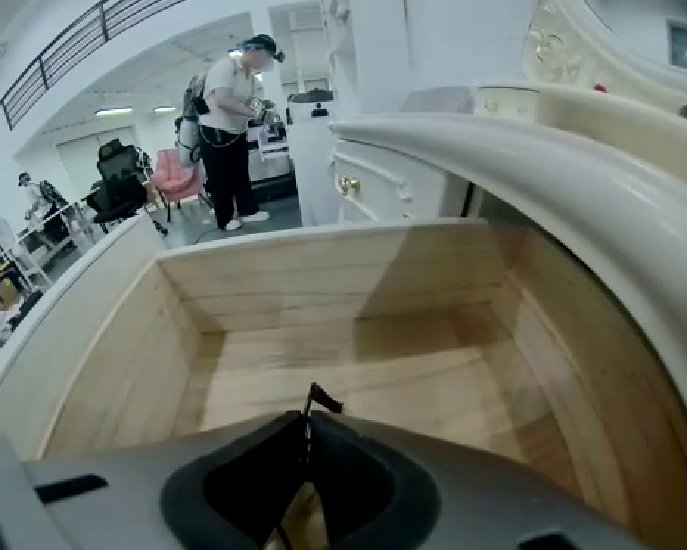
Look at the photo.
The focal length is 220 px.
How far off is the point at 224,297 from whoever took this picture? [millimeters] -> 139
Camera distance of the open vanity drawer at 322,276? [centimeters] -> 14.2
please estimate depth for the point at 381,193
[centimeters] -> 26.1
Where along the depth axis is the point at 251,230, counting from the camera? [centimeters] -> 180.2
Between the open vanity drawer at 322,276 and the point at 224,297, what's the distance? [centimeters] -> 6.9
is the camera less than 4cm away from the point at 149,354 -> no
